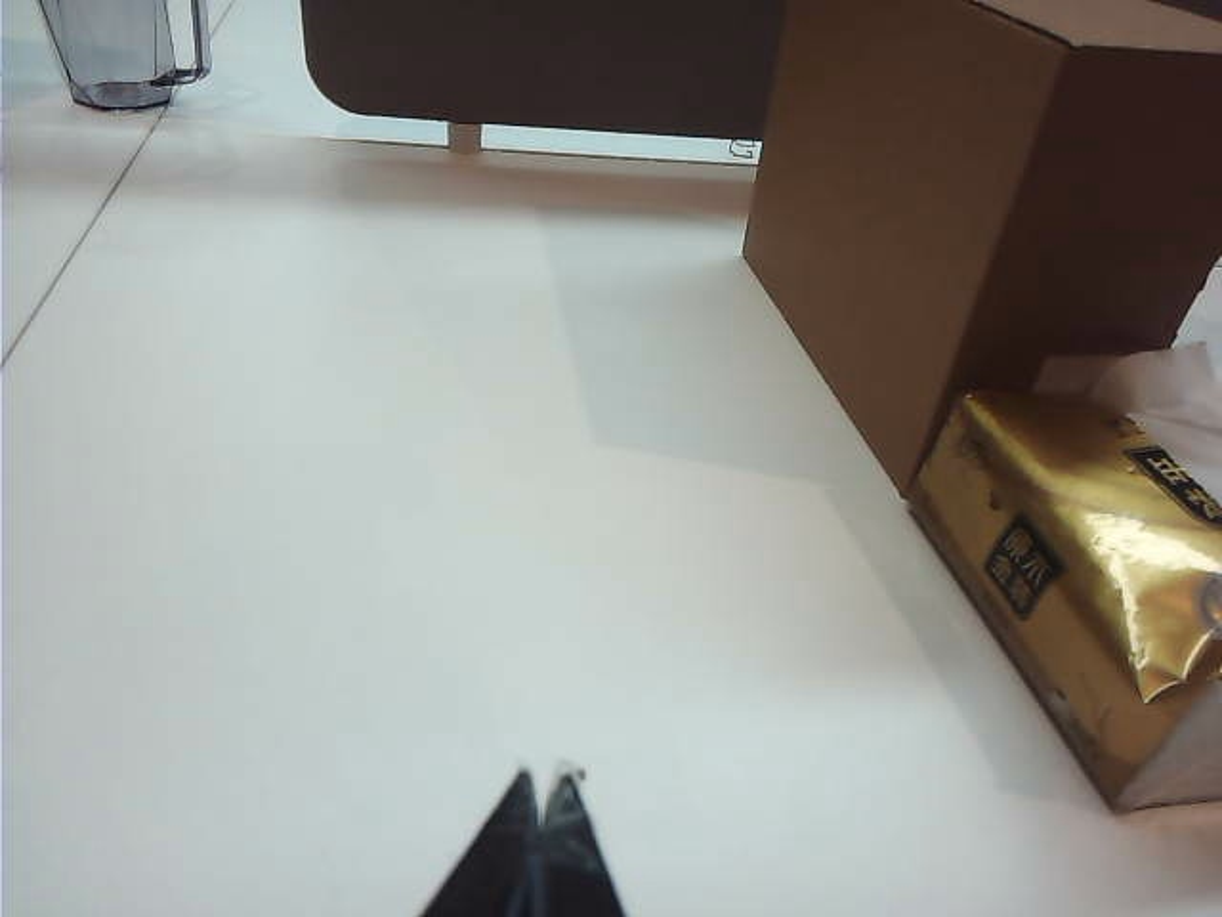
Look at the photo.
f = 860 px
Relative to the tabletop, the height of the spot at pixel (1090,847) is 0 centimetres.
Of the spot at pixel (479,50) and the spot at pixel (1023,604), the spot at pixel (479,50) is higher.
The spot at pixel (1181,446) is 6 centimetres above the tabletop.
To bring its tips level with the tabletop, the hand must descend 12 centimetres.
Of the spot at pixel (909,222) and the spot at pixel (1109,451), the spot at pixel (1109,451) is lower.
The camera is 21 centimetres above the tabletop.
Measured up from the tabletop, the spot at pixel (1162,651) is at 5 centimetres.
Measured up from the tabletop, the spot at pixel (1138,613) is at 5 centimetres.
